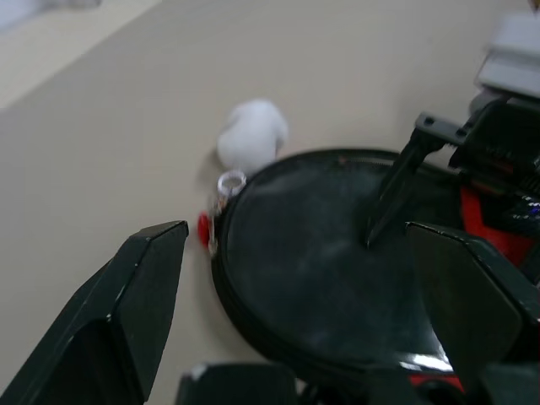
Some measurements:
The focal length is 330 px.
> Tell me how far into the scene the point at (353, 265) sits, measured from the camera. Round it. Tell me briefly.
20 cm from the camera.
> Which sits further from the lens, the point at (486, 245) or the point at (404, 167)? Tell me briefly.
The point at (404, 167) is deeper.
> depth of the point at (259, 215)
Round it. Tell me briefly.
Roughly 22 cm from the viewpoint.
> I need to know: is the point at (142, 368) over 3 cm from the camera?
yes
